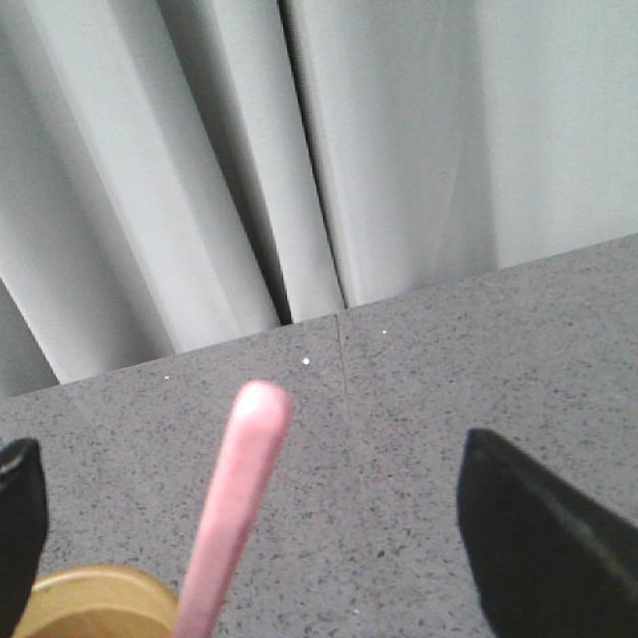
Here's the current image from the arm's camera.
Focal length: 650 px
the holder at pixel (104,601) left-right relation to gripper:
left
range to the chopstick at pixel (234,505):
8.8 cm
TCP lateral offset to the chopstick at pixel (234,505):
0.5 cm to the left
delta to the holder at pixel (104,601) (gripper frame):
4.3 cm to the left / 6.7 cm down / 4.0 cm forward
